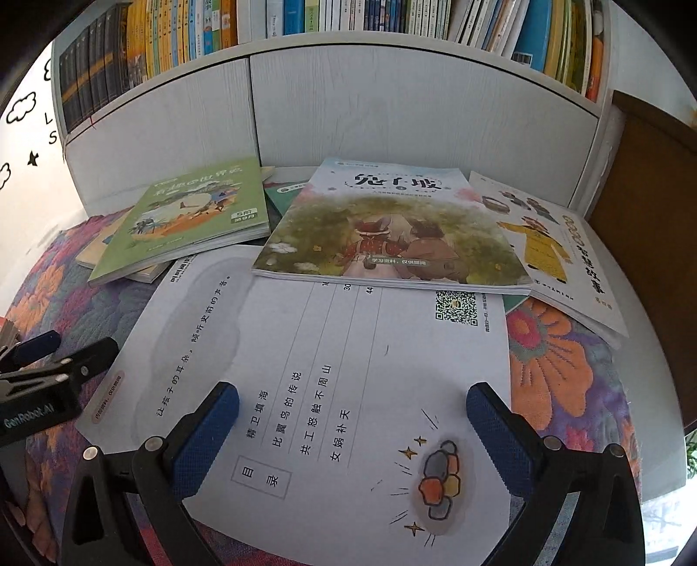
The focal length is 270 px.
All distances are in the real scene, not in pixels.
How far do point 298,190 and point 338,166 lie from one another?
0.226 ft

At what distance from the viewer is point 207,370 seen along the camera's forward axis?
0.119 meters

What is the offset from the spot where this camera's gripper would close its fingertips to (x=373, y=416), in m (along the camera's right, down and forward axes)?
(0.008, 0.009, -0.023)

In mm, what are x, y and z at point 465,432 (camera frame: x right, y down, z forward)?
(49, 54, 100)

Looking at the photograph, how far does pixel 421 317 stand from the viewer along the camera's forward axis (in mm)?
135

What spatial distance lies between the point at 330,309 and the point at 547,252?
191 millimetres

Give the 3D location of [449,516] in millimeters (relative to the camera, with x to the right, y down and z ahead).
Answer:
(39, 83, 78)

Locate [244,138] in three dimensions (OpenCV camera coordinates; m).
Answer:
(-0.148, -0.235, 0.298)

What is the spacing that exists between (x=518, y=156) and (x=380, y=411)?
369mm

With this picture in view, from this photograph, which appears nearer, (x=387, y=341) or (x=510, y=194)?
(x=387, y=341)

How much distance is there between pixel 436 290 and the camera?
14.6 centimetres

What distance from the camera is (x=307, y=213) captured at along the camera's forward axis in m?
0.199

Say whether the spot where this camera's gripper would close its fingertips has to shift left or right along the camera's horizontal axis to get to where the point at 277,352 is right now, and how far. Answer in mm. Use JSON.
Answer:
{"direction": "left", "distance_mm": 37}

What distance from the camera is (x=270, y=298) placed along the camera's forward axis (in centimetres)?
14.6

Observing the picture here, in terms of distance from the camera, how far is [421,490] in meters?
0.086

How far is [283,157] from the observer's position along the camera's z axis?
0.321 m

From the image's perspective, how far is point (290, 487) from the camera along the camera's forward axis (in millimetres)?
88

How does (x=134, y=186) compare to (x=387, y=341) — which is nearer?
(x=387, y=341)

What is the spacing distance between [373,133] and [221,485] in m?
0.368

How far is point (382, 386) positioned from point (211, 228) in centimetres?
16.4

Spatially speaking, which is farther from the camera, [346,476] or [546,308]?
[546,308]

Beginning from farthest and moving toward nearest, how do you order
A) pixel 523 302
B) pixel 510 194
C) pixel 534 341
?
pixel 510 194 > pixel 523 302 > pixel 534 341

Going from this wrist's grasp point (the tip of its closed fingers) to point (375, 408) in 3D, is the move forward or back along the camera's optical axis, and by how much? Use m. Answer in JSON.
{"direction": "back", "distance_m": 0.021}

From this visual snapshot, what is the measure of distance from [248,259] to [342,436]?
125 mm

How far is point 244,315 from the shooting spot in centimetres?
13.9

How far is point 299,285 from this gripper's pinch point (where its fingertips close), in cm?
6.1

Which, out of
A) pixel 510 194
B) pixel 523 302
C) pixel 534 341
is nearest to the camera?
pixel 534 341
